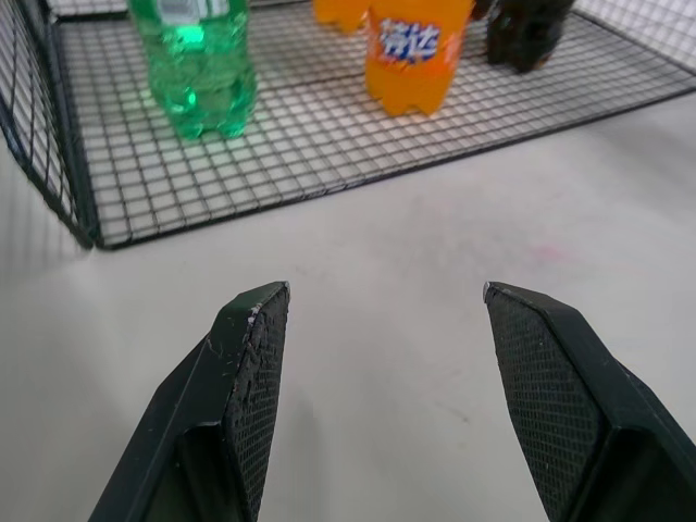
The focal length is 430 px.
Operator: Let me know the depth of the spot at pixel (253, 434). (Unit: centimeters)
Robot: 7.1cm
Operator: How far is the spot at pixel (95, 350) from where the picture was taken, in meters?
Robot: 0.159m
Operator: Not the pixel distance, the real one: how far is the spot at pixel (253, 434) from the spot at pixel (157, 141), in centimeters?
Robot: 21.4cm
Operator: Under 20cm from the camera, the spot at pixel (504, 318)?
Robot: yes
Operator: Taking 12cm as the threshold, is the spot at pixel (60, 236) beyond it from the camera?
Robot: yes
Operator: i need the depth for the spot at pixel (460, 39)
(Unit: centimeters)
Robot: 26.2cm
